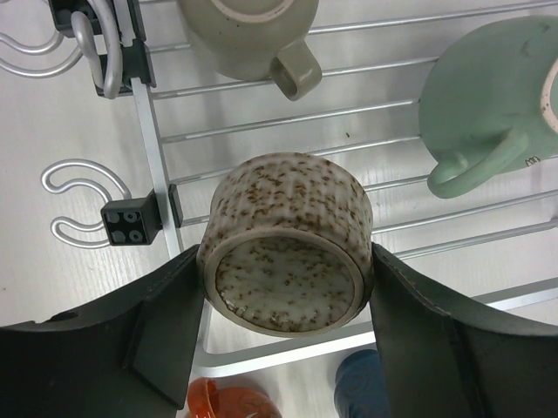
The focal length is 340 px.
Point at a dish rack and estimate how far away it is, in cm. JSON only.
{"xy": [353, 335], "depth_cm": 16.7}
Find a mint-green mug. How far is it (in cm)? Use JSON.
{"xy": [489, 104], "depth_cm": 16.3}
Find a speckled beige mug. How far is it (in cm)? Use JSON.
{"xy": [285, 252], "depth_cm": 11.6}
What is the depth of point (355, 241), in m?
0.112
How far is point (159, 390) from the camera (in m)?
0.094
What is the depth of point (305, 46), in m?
0.146
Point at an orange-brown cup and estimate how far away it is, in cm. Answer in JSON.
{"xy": [207, 402], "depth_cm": 20.8}
